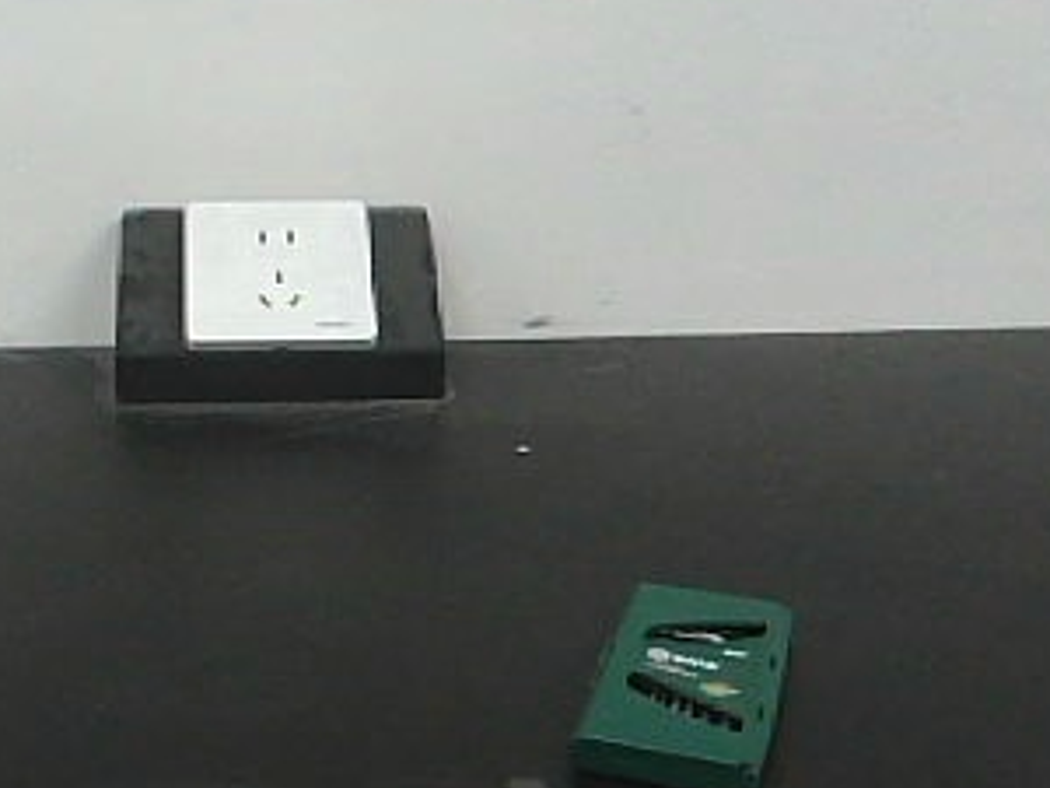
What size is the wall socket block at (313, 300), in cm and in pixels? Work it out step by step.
Real size ≈ 14.1 cm
Edge pixels: (122, 305), (437, 298)
Apparent size = √((437 - 122)² + (305 - 298)²) = 315 px
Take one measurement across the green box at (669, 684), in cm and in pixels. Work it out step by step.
Real size ≈ 5.3 cm
Edge pixels: (598, 667), (782, 712)
Apparent size = √((782 - 598)² + (712 - 667)²) = 189 px
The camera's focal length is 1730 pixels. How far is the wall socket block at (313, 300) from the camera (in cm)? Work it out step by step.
Depth = focal length × real size / apparent size = 1730 × 14.1 / 315 = 77.4 cm
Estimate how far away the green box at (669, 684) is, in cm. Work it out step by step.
Depth = focal length × real size / apparent size = 1730 × 5.3 / 189 = 48.5 cm
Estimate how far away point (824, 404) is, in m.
0.761
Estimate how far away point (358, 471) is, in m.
0.692
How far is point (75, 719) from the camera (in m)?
0.511
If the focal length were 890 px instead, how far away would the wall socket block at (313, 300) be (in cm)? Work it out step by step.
Depth = focal length × real size / apparent size = 890 × 14.1 / 315 = 39.8 cm
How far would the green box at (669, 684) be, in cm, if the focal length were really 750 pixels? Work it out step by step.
Depth = focal length × real size / apparent size = 750 × 5.3 / 189 = 21.0 cm
